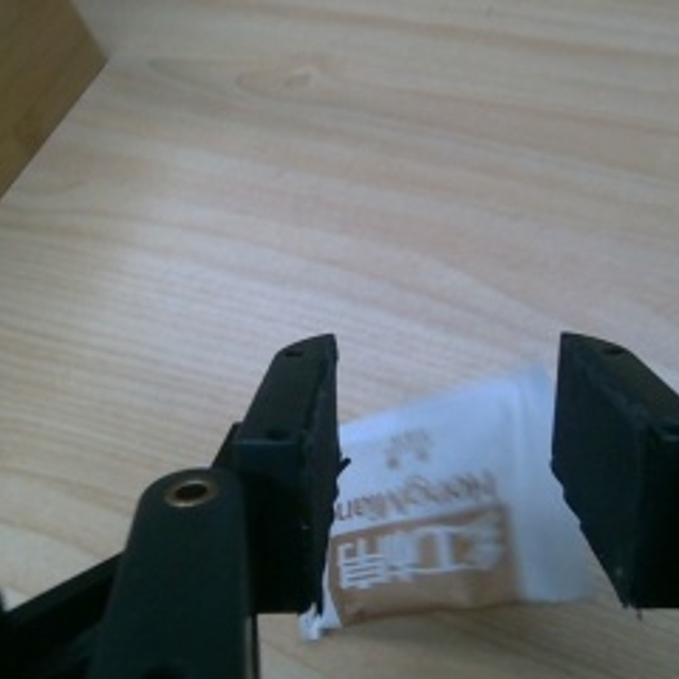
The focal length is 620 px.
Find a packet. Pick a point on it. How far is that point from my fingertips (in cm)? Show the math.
Where the fingertips would meet: pixel (443, 375), depth ≈ 11.2 cm
Packet: pixel (456, 536), depth ≈ 14.6 cm
Ahead = object depth − fingertip depth = 14.6 − 11.2 = 3.4 cm
Right of the fingertips ≈ 0.6 cm
Down from the fingertips ≈ 4.0 cm
Straight-line distance = √(ahead² + right² + down²) = √(3.4² + 0.6² + 4.0²) = 5.3 cm
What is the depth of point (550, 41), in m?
0.219
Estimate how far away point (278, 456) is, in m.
0.071
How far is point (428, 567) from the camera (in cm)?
14.3
